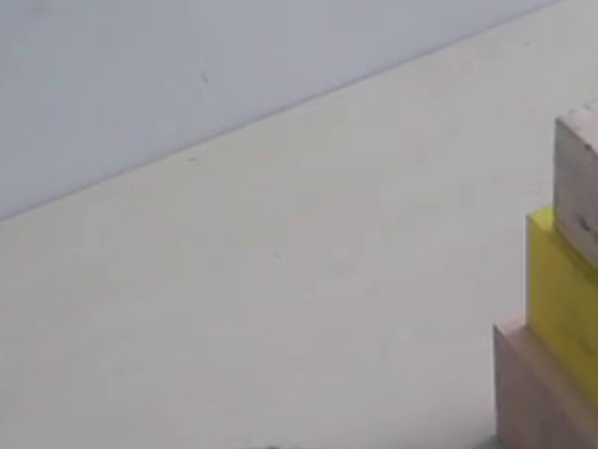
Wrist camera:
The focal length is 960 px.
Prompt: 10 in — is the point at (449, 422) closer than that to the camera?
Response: no

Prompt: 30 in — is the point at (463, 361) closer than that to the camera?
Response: yes

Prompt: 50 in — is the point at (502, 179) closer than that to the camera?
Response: yes

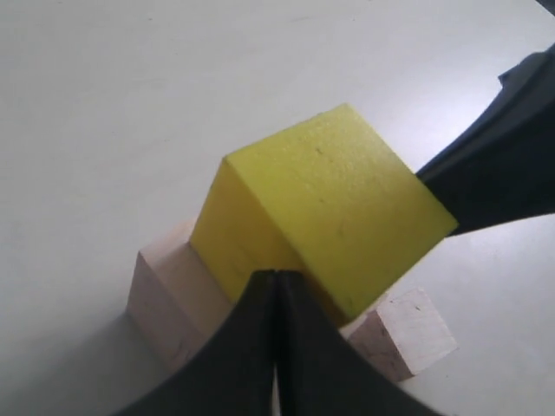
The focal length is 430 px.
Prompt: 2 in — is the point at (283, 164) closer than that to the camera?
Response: no

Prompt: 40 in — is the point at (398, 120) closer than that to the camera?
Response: yes

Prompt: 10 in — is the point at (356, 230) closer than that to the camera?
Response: yes

